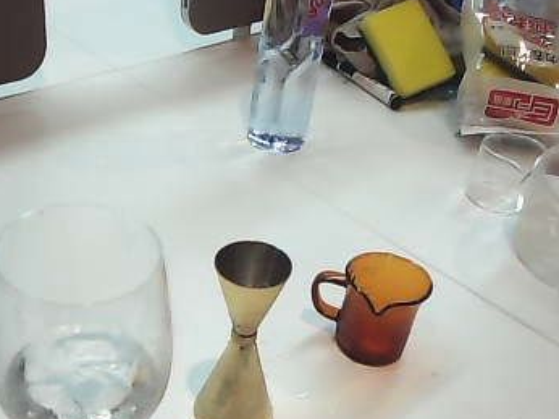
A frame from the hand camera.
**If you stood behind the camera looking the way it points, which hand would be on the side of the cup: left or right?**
right

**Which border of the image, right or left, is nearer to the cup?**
right

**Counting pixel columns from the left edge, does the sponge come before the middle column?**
no

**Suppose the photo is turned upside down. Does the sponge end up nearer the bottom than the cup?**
yes

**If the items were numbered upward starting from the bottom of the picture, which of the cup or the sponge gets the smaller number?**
the cup

